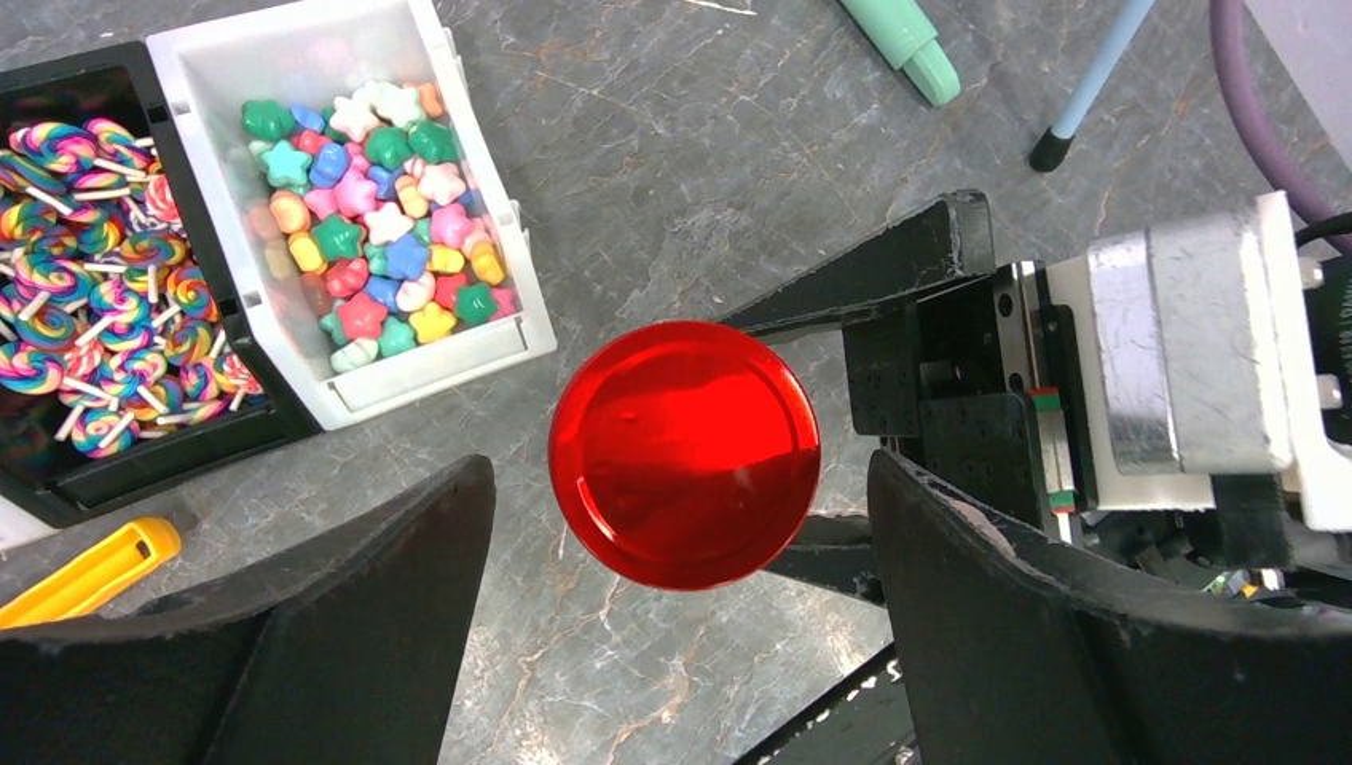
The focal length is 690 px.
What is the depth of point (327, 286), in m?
0.351
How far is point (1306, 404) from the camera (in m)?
0.100
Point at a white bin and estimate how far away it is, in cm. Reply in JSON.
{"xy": [507, 271], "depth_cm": 33.8}
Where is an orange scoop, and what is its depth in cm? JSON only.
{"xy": [88, 571], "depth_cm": 31.9}
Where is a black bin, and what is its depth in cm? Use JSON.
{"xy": [160, 462], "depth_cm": 31.1}
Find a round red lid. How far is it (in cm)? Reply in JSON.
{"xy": [686, 455], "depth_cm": 15.5}
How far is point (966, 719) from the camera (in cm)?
9.7
